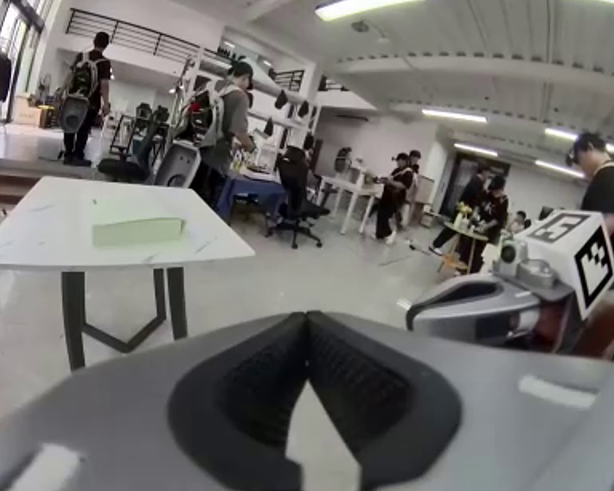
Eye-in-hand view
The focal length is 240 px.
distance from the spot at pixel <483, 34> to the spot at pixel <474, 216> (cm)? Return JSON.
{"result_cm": 220}
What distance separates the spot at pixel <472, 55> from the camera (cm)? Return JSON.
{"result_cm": 211}
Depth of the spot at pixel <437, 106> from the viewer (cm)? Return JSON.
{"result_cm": 432}
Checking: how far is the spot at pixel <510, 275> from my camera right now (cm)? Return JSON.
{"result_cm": 20}
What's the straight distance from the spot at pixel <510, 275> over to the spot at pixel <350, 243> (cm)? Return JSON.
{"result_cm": 333}
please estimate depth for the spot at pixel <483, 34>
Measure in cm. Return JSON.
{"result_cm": 164}
